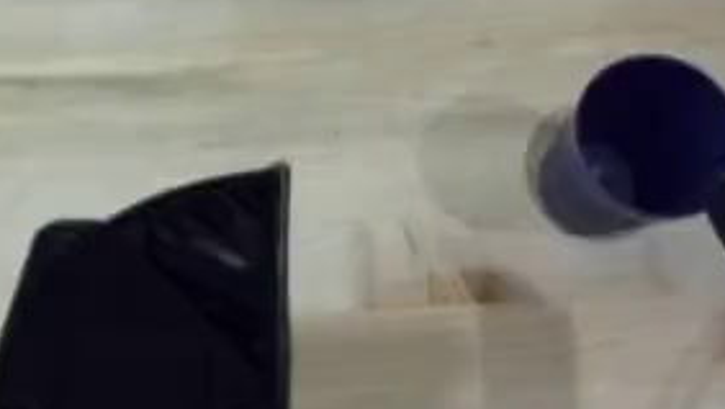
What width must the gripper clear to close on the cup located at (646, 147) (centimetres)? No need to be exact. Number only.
8
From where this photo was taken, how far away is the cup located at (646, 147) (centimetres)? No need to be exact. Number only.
48
